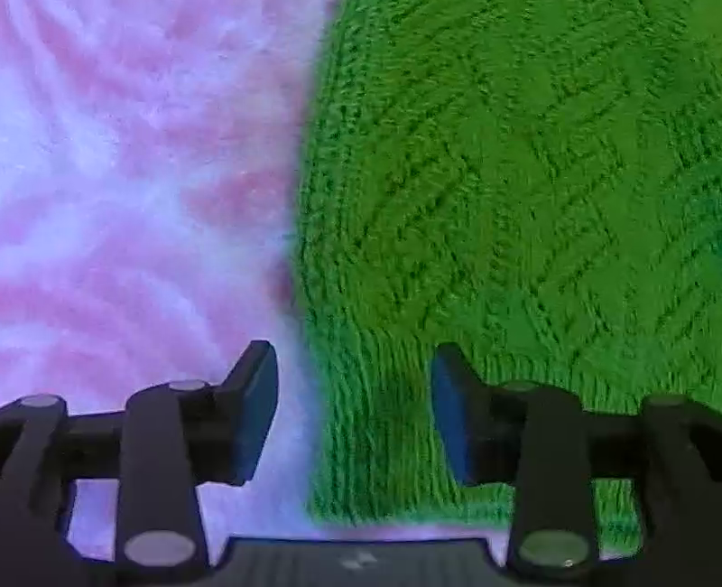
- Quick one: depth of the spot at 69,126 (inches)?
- Roughly 6.6 inches
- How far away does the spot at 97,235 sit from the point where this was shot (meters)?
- Roughly 0.168 meters
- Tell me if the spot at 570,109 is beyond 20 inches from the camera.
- No
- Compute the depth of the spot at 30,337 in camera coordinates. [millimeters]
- Roughly 156 millimeters
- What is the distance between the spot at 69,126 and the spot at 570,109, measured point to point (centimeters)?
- Roughly 16.6 centimeters
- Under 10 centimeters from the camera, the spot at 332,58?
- No
